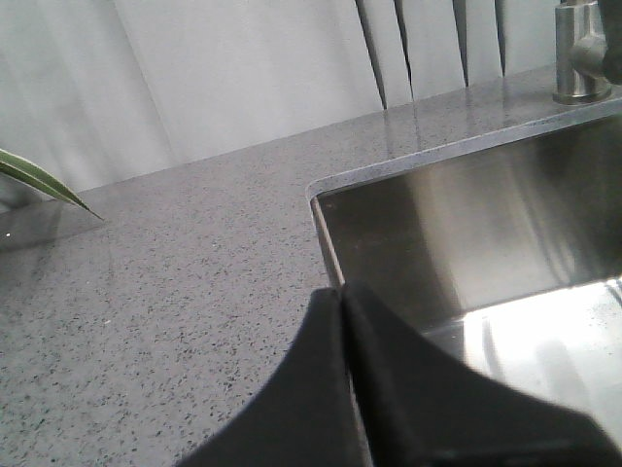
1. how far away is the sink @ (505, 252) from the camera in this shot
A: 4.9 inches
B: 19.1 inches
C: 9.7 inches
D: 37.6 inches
B: 19.1 inches
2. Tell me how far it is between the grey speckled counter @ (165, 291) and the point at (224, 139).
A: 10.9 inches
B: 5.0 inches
A: 10.9 inches
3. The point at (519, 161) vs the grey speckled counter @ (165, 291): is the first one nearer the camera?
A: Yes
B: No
B: No
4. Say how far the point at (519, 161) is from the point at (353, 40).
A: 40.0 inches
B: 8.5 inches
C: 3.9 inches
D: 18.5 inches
B: 8.5 inches
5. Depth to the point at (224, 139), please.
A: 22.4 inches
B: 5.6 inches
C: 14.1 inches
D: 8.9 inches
A: 22.4 inches
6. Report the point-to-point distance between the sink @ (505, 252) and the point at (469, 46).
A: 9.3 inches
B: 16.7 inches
A: 9.3 inches
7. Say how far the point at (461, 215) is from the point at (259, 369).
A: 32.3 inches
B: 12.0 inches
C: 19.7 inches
B: 12.0 inches
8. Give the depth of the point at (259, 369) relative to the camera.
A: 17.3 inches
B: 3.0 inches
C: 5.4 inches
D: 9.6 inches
D: 9.6 inches
